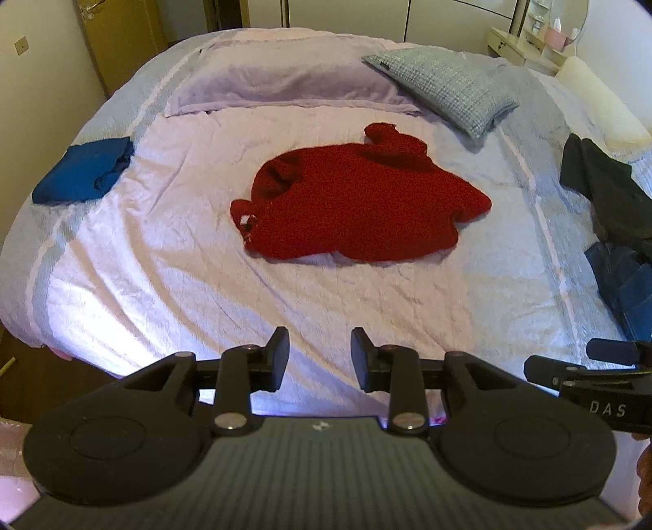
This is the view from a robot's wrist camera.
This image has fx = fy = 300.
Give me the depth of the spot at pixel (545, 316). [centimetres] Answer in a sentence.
The camera is separated from the spot at pixel (545, 316) by 45.2 centimetres.

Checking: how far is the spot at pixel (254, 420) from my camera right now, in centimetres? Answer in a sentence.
Measured from the camera, the spot at pixel (254, 420) is 6.4 centimetres away.

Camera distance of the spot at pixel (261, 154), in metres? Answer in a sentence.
The spot at pixel (261, 154) is at a depth of 0.674 metres.

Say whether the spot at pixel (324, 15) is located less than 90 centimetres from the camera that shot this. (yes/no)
No.

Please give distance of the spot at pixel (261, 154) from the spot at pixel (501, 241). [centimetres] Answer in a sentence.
In the real scene, the spot at pixel (261, 154) and the spot at pixel (501, 241) are separated by 56.2 centimetres, point to point.

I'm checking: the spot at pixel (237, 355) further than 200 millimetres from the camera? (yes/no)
No.

